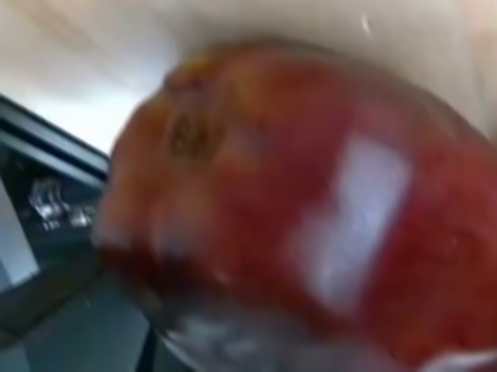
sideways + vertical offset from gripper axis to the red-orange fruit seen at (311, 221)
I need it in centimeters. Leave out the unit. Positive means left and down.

(0.8, -2.6)

